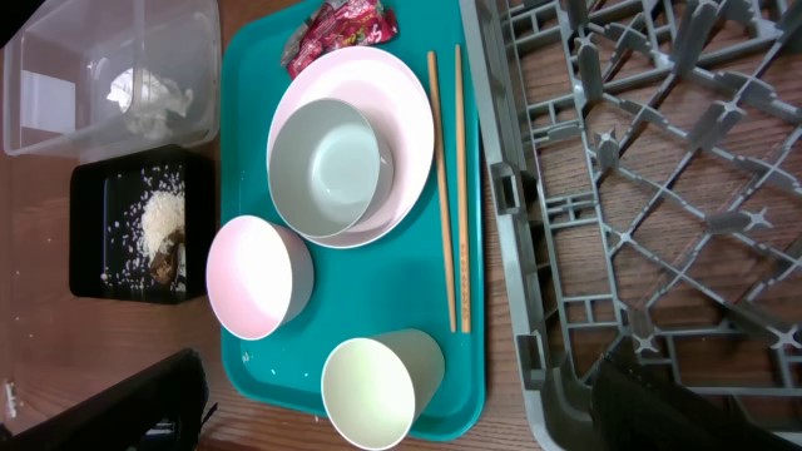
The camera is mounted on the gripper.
Question: Can the hand, opened 70 mm, get around the deeper bowl located at (330, 162)? Write 1 for yes and 0 for no.
Answer: 0

Question: what is distance of the deeper bowl located at (330, 162) to the camera
(in mm) Digits only.
Answer: 396

Question: What depth does the camera see the cup located at (382, 368) at? (in mm) Digits only.
Answer: 291

